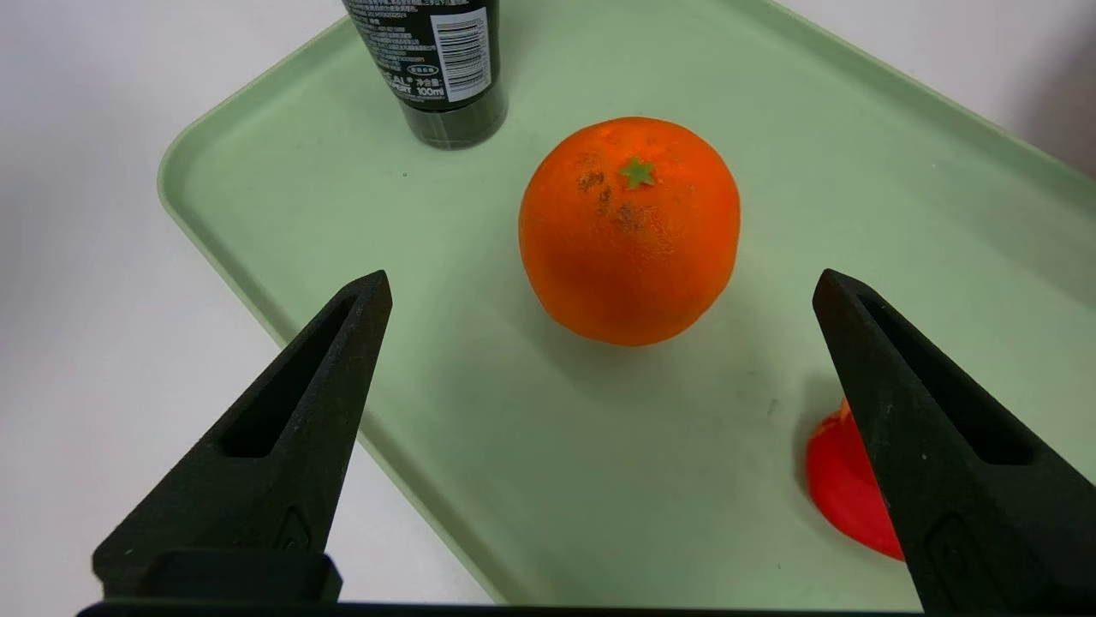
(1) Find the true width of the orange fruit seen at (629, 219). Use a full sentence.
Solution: To grasp the orange fruit seen at (629, 219), the gripper must open about 6.7 centimeters.
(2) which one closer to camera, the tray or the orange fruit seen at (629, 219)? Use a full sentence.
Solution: Of the tray and the orange fruit seen at (629, 219), the shallower in depth is the orange fruit.
